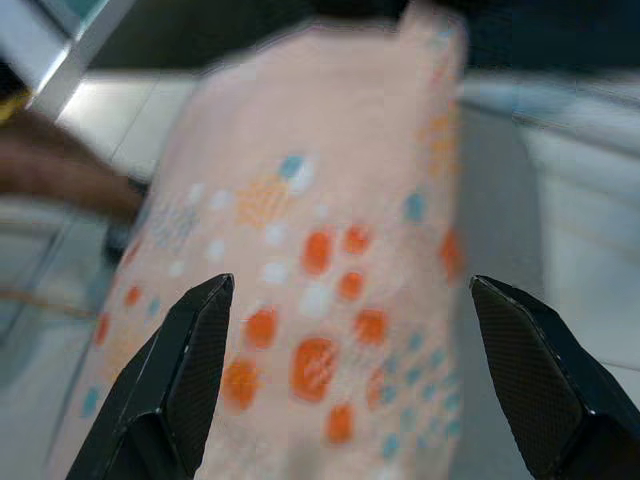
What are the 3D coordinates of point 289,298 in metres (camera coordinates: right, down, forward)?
(-0.021, 0.040, 0.263)

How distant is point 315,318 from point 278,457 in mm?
81

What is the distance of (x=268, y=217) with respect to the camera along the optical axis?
11.29 inches

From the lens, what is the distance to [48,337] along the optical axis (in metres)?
0.83

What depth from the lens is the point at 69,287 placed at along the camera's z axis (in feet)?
2.80

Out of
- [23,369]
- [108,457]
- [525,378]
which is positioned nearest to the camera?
[108,457]

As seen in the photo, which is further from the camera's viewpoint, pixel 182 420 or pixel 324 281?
pixel 324 281

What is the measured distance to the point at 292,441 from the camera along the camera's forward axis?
0.767ft

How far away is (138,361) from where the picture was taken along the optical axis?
0.08 meters

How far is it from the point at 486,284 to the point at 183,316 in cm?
7.5

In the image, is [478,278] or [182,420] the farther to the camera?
[478,278]

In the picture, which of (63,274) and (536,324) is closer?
(536,324)

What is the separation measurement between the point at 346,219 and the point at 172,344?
0.21m

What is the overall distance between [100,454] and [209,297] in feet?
0.14

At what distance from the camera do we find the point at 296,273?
0.883ft

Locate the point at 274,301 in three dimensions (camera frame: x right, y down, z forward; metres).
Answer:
(-0.030, 0.042, 0.263)

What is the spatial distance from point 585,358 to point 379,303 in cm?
19.1

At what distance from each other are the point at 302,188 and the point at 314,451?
169 millimetres

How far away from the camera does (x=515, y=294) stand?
3.71 inches

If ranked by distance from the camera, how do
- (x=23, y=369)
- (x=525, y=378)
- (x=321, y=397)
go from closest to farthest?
(x=525, y=378)
(x=321, y=397)
(x=23, y=369)

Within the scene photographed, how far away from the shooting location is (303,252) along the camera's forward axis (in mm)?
274

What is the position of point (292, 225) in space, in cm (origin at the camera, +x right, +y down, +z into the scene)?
(-2.0, -0.8, 28.1)

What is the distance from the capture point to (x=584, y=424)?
0.220ft
